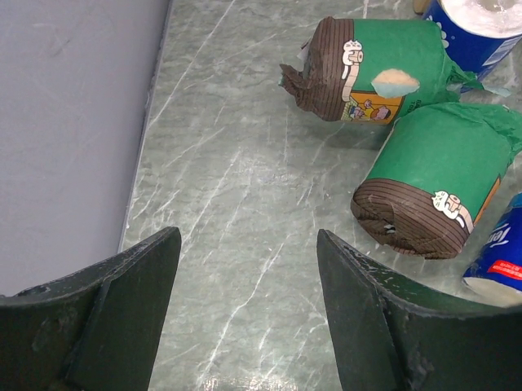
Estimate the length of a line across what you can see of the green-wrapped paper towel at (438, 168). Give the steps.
True span ≈ 16.0 cm
Opposite edges: (392, 246), (477, 104)
Span in the image = √((477 - 392)² + (246 - 104)²) = 165 px
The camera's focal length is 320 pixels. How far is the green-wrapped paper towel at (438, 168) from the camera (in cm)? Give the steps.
Distance from the camera = focal length · true span / span in the image = 320 · 16.0 / 165 = 31.0 cm
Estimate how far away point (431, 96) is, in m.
0.322
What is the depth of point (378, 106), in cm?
33.8
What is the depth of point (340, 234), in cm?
38.3
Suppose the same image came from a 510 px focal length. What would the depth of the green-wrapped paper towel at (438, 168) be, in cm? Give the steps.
Distance from the camera = focal length · true span / span in the image = 510 · 16.0 / 165 = 49.5 cm
